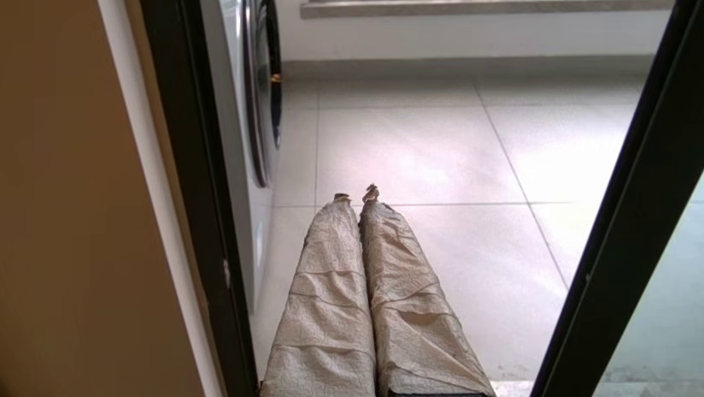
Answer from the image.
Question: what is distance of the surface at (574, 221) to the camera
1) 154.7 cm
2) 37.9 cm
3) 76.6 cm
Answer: 1)

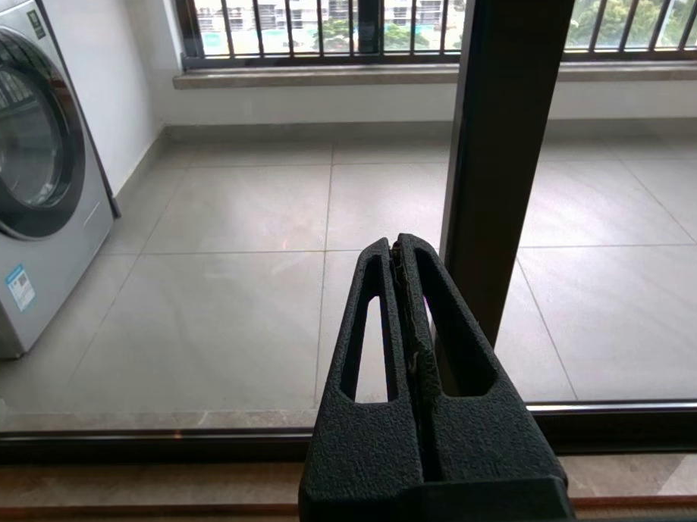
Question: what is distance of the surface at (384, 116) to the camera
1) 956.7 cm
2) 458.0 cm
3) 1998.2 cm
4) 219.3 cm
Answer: 4)

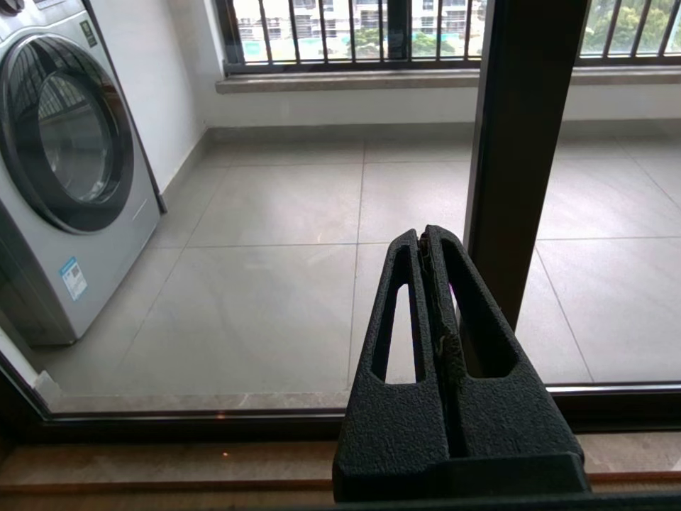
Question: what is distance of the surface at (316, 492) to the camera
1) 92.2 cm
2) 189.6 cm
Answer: 1)

